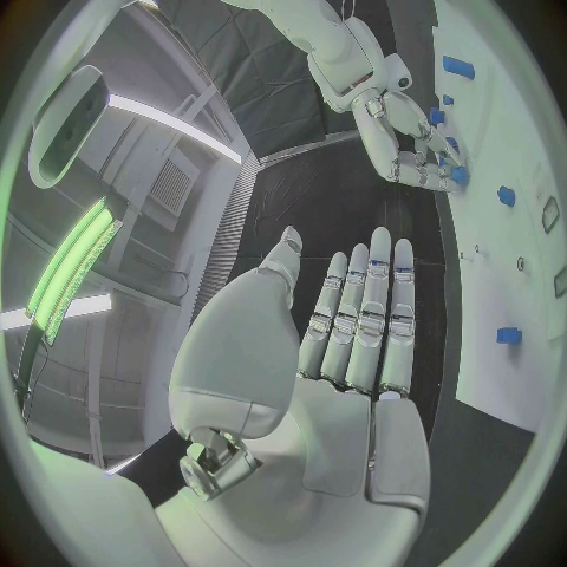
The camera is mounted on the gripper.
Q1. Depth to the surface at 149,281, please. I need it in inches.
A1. 60.7 inches.

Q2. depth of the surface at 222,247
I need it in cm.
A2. 147.4 centimetres.

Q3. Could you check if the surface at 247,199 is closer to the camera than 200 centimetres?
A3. Yep.

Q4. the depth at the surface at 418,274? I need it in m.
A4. 0.517 metres.

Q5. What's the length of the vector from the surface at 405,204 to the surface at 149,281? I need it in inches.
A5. 96.1 inches.

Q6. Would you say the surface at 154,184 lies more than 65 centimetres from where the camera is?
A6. Yep.

